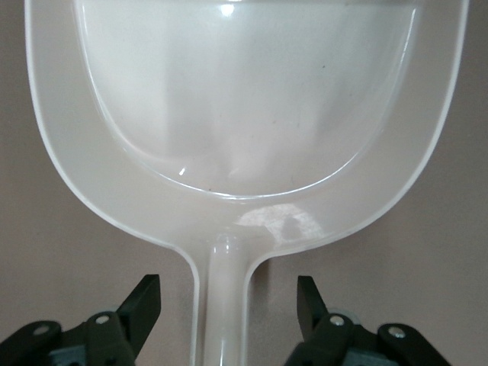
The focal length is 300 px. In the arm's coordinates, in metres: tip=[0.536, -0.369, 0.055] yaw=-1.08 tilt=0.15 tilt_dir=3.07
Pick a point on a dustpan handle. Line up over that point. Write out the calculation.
Dustpan handle: pixel (226, 306)
Where the gripper would land: (232, 278)
Offset right in the image ≈ -0.004 m
Offset up in the image ≈ -0.015 m
Image right, in the arm's axes = (cos(yaw), sin(yaw)) = (cos(-1.08), sin(-1.08)) = (0.471, -0.882)
Image up, in the arm's axes = (-sin(yaw), cos(yaw)) = (0.882, 0.471)
Move = offset right × image right + offset up × image up = -0.004 × (0.471, -0.882) + (-0.015) × (0.882, 0.471) = (-0.015, -0.004) m
Target = tip + move = (0.536, -0.369) + (-0.015, -0.004) = (0.521, -0.373) m
Distance to move = √((-0.015)² + (-0.004)²) = 0.016 m
Lined up already (within 0.02 m)? 0.016 < 0.02, so yes
